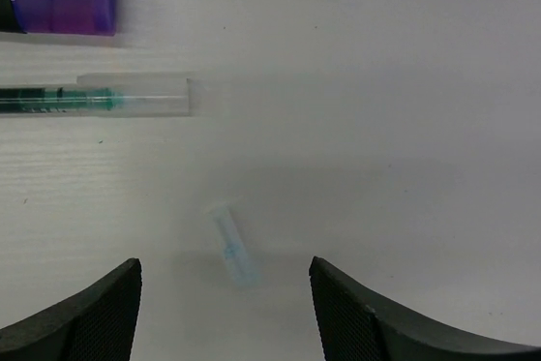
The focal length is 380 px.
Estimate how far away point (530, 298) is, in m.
0.217
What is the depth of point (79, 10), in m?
0.130
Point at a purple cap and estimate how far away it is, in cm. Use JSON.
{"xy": [60, 11], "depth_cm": 12.9}
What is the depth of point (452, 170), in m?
0.183
